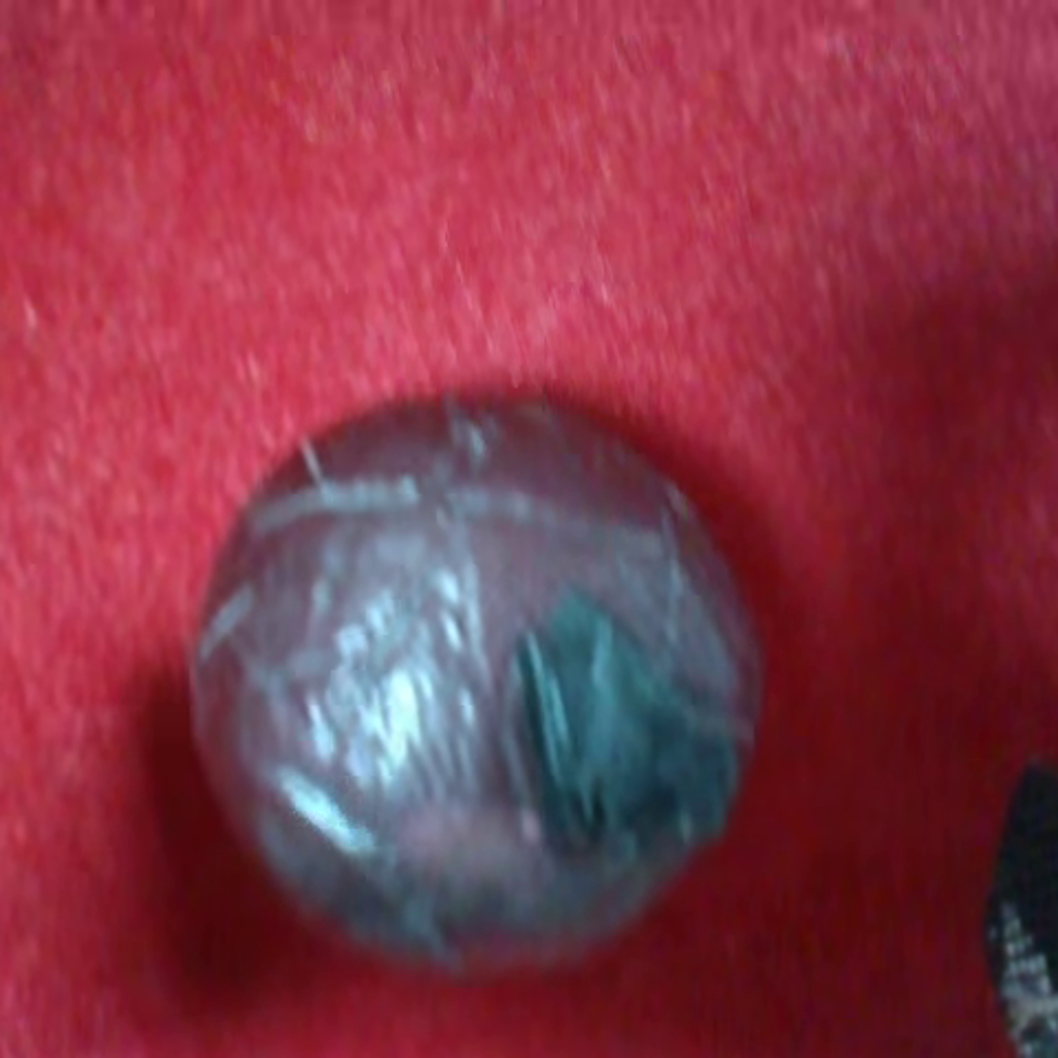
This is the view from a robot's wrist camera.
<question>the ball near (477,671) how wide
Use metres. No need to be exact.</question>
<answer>0.06 metres wide.</answer>
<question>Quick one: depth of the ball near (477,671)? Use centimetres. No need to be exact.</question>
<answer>Maybe 12 centimetres.</answer>
